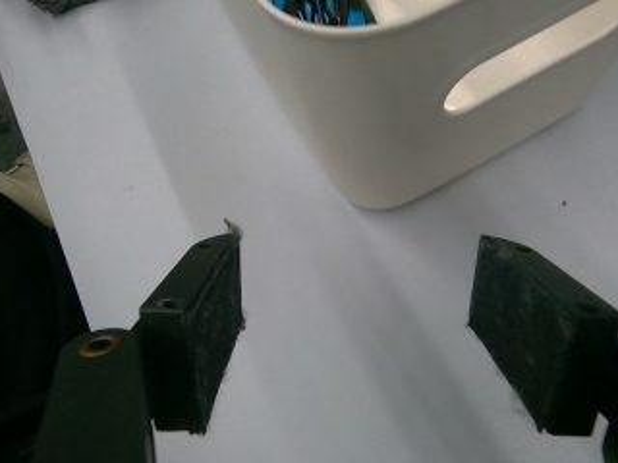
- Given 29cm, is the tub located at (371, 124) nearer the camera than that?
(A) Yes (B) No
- A
